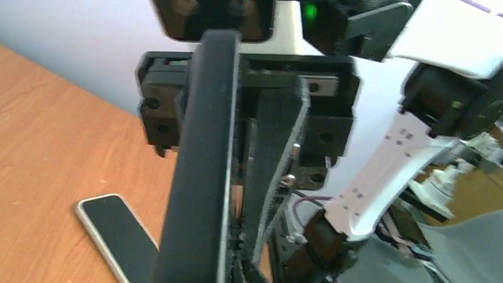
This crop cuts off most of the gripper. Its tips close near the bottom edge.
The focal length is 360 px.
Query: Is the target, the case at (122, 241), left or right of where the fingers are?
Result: Left.
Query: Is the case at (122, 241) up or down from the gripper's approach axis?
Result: Down.
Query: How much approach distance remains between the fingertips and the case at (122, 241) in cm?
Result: 30.9 centimetres.
